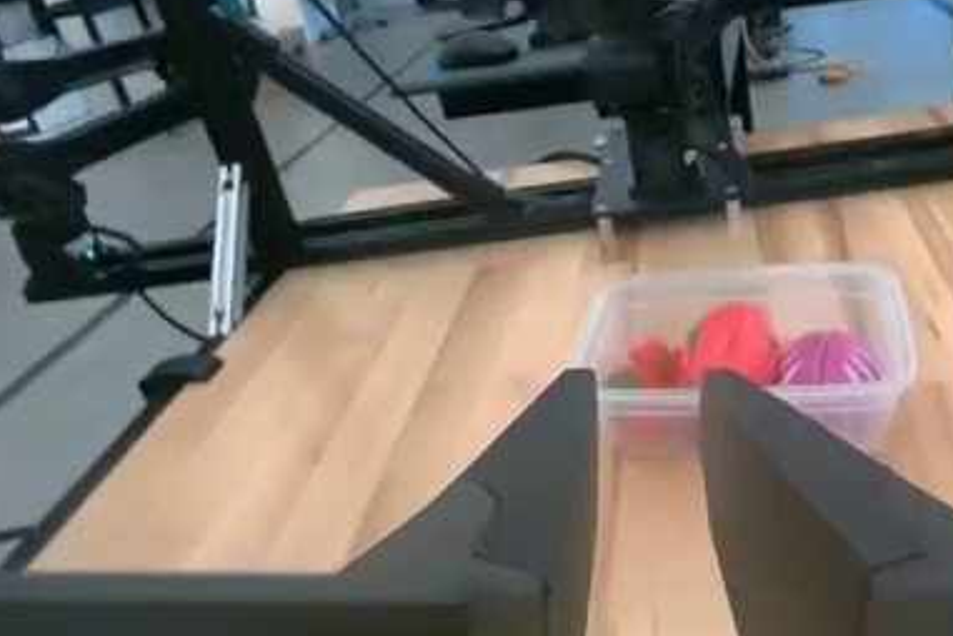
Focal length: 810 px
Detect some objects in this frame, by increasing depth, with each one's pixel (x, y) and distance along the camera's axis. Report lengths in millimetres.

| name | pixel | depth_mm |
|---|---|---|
| purple toy onion | [829, 356] | 410 |
| red toy vegetable | [734, 336] | 416 |
| clear plastic container | [866, 301] | 453 |
| red toy vegetable | [651, 361] | 465 |

